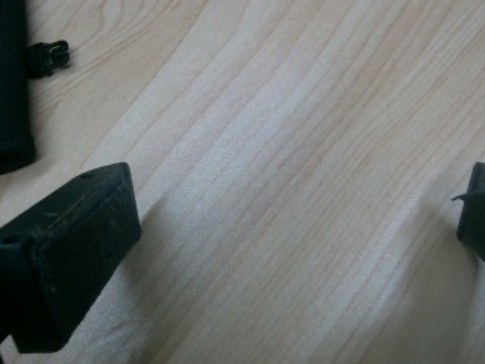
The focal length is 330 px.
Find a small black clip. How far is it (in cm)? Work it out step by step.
Position in the image: (47, 55)
Endpoints: (26, 61), (68, 58)
Span in pixels = √((68 - 26)² + (61 - 58)²) = 42 px
True span ≈ 1.4 cm
Distance = focal length × true span / span in pixels = 330 × 1.4 / 42 = 11.0 cm
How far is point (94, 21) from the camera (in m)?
0.127
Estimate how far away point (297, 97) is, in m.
0.113
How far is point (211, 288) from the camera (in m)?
0.089
